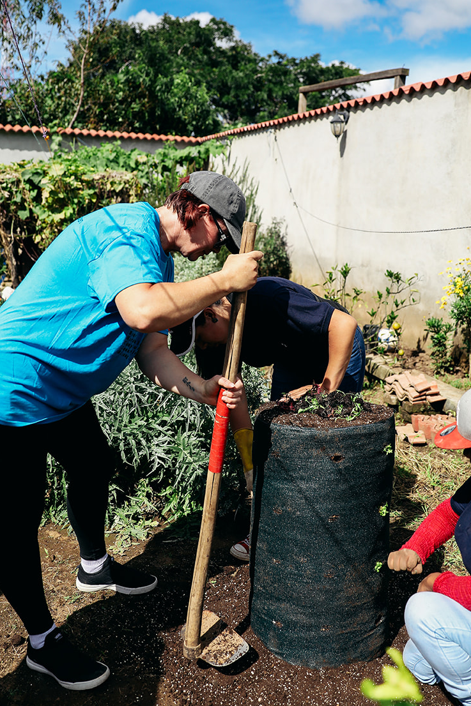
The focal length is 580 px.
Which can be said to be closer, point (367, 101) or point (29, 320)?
point (29, 320)

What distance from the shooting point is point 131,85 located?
16.9 meters

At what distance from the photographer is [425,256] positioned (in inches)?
228

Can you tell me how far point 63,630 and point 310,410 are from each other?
132cm

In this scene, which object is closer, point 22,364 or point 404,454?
point 22,364

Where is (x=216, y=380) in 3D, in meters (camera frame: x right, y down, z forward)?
(-0.06, 0.09, 2.09)

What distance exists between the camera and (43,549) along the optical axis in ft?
9.80

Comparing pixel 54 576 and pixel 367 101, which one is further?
pixel 367 101

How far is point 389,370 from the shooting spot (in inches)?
212

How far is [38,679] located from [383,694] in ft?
6.16

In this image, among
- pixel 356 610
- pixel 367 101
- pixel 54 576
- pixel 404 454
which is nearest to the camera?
pixel 356 610

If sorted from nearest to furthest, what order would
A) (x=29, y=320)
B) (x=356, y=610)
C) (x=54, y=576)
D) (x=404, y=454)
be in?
(x=29, y=320) → (x=356, y=610) → (x=54, y=576) → (x=404, y=454)

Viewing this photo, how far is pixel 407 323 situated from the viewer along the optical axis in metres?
6.09

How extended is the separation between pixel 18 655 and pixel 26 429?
992mm

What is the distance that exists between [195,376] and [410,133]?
16.2ft

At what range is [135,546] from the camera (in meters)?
3.01

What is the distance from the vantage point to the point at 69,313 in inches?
70.2

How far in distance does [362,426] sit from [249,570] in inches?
42.1

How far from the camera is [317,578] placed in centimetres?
206

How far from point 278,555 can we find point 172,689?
1.91ft

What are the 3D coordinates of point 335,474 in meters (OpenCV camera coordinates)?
(0.34, 0.40, 1.97)

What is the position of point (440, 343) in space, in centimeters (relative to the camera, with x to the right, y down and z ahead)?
(195, -9, 547)

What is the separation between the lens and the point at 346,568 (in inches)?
81.2
